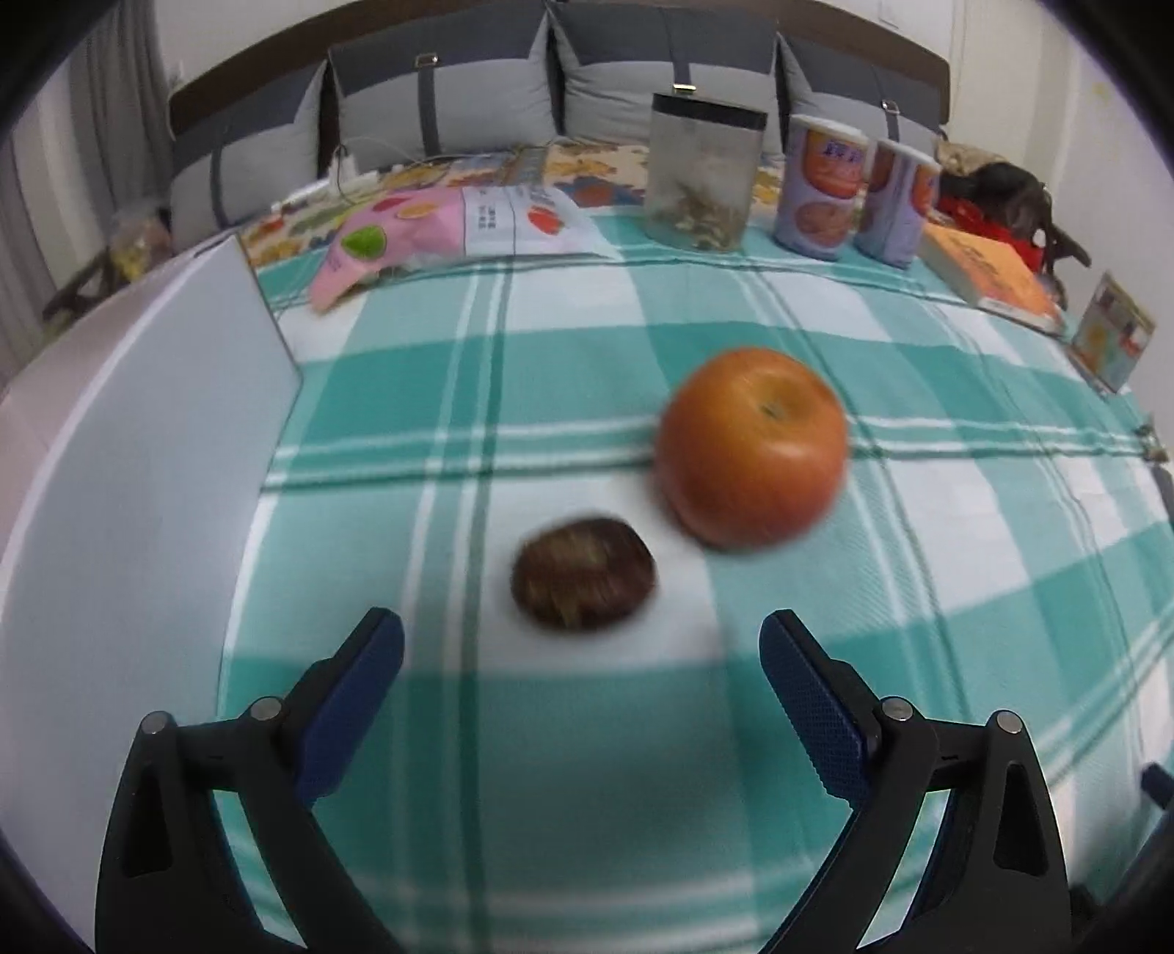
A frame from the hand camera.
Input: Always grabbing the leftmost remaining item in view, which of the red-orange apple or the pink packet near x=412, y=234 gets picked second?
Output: The red-orange apple.
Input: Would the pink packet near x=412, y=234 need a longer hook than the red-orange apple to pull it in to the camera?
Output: Yes.
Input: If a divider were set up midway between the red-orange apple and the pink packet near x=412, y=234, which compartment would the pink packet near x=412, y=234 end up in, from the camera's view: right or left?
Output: Left.
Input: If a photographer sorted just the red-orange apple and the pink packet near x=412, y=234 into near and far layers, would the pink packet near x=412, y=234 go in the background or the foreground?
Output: The background.
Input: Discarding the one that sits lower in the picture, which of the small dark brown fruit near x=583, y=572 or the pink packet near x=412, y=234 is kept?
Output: The pink packet.
